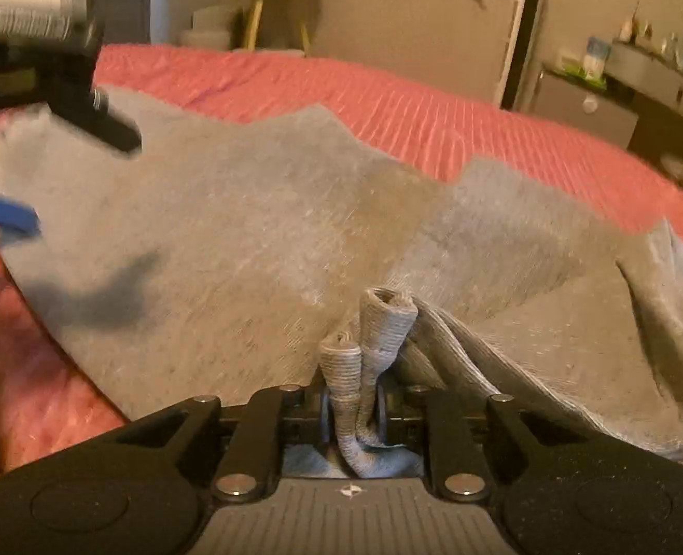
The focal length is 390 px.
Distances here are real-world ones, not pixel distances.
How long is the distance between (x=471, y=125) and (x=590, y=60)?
1.502 meters

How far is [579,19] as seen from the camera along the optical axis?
1258mm

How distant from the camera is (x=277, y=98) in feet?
1.639

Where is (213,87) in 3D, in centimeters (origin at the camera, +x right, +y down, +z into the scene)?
(-20.0, -29.5, 52.9)

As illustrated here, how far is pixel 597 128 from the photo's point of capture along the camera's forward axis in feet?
4.005

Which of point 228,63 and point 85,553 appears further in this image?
point 228,63

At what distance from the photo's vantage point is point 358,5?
5.868 feet

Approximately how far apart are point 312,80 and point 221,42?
1.822 metres

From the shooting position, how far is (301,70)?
1.977 ft

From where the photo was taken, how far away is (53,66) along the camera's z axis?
10.5cm

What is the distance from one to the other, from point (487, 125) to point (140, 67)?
70.7cm

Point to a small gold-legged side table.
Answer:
(256, 14)

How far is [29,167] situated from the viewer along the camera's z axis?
28.5 centimetres

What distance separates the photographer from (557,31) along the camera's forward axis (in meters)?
1.353

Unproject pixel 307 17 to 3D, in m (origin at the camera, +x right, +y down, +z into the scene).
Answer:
(-0.209, -1.553, 1.934)

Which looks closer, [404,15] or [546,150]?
[546,150]

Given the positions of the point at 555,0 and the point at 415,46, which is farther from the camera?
the point at 415,46

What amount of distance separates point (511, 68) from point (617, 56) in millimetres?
510
